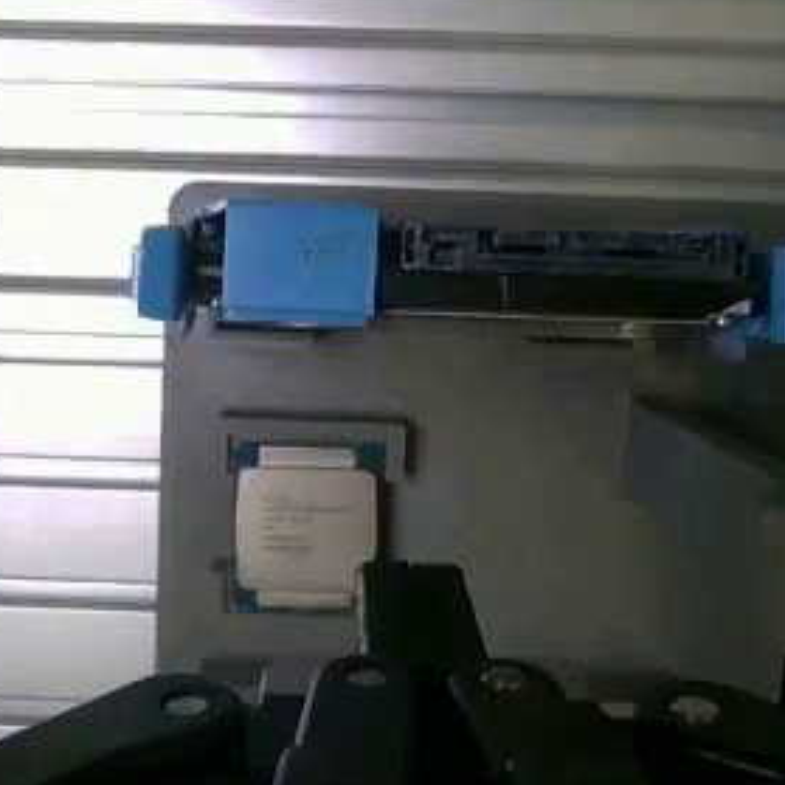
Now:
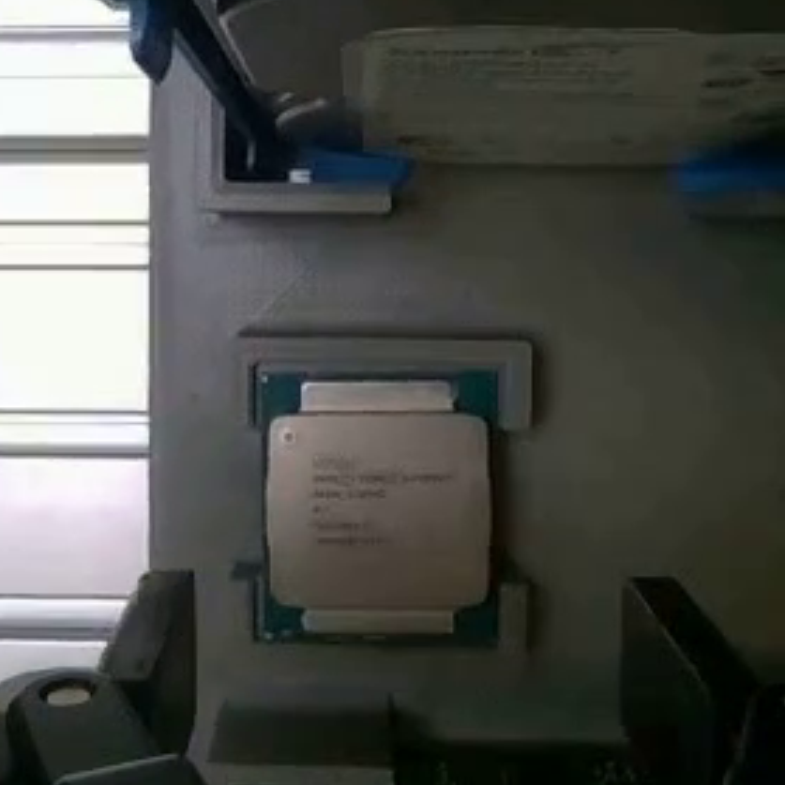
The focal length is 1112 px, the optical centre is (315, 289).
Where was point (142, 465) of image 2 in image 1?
[155, 495]
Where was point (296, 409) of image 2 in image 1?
[256, 464]
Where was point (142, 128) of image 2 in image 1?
hidden
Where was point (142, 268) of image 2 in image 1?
[159, 365]
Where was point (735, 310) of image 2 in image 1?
[540, 407]
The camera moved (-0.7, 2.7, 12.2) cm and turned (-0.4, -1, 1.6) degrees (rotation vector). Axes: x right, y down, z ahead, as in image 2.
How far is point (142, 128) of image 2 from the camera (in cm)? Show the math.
In image 1: hidden, so can't triangulate
Depth by eye ≈ 22.7 cm
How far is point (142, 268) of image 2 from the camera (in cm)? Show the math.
In image 1: (159, 365)
Lens distortion: small
Without the rotation = (159, 365) rotated by (0.4, 1, -1.6) degrees = (181, 361)
Parallax in y = 361 − 268 = 93 px
Pixels from centre = 361 − 289 = 72 px
Depth = (focal length × move down − pixels from centre × move ahead) / parallax = (1112 × 2.7 − 72 × 12.2) / 93 = (3002.4 − 878.4) / 93 = 2124 / 93 = 22.8 cm
